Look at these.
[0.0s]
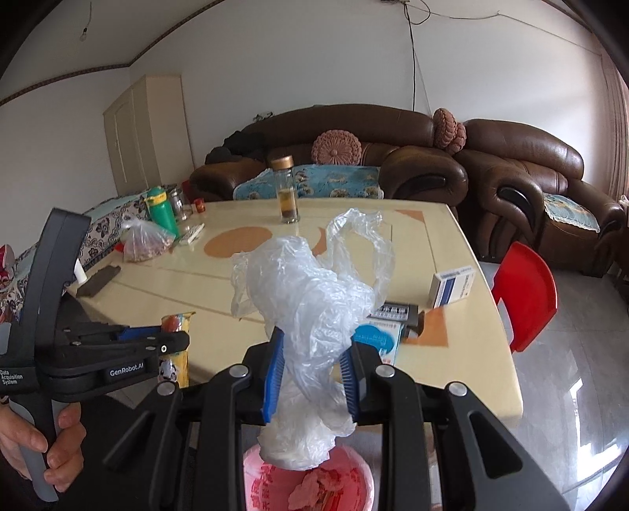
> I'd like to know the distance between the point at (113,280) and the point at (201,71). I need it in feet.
Close to 9.0 ft.
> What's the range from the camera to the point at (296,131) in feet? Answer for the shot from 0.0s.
5.9 ft or so.
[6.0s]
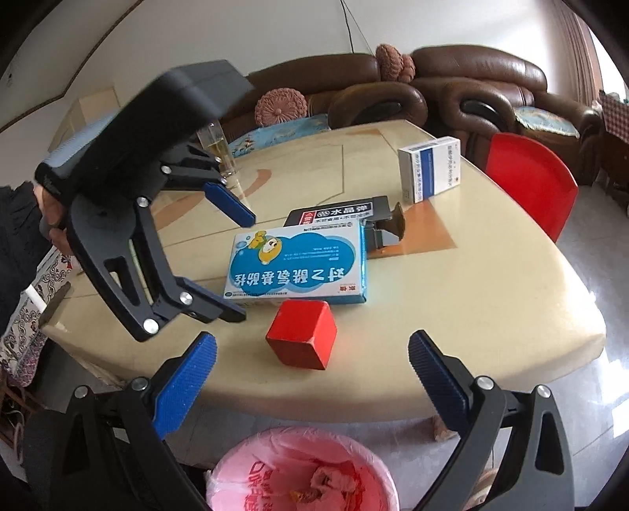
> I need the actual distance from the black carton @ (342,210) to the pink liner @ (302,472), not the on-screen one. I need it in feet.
Approximately 1.7 ft.
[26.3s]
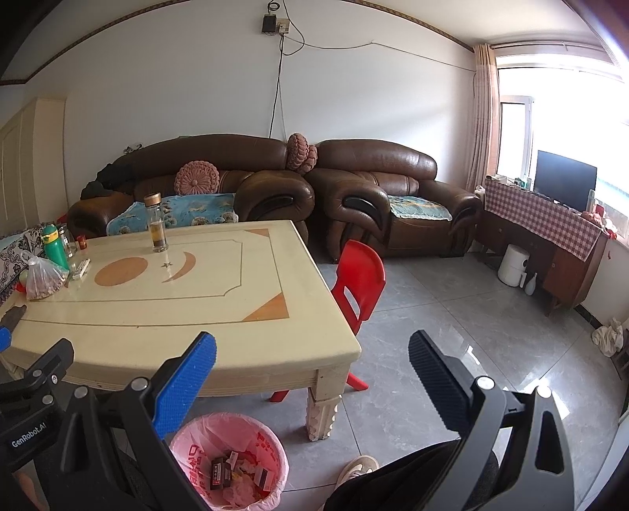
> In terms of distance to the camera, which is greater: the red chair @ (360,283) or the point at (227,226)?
I'd go with the point at (227,226).
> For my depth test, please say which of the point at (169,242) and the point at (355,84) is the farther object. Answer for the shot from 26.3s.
I'd go with the point at (355,84).
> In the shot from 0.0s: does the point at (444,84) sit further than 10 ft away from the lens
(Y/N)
N.
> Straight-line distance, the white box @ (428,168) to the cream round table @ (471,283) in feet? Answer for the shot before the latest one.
My estimate is 0.5 ft.
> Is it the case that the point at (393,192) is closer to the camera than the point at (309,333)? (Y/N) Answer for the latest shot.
N.
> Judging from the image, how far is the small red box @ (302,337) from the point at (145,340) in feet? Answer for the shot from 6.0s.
Just about 0.3 ft.
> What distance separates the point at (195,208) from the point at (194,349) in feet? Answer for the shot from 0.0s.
It comes to 2.9 ft.
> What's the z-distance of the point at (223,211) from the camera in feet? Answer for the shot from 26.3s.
Around 4.6 ft.
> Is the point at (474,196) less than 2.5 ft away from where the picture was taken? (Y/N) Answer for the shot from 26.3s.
N.
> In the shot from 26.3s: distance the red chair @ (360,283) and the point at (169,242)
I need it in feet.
Approximately 2.4 ft.
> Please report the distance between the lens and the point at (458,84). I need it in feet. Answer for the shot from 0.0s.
4.3 ft or so.
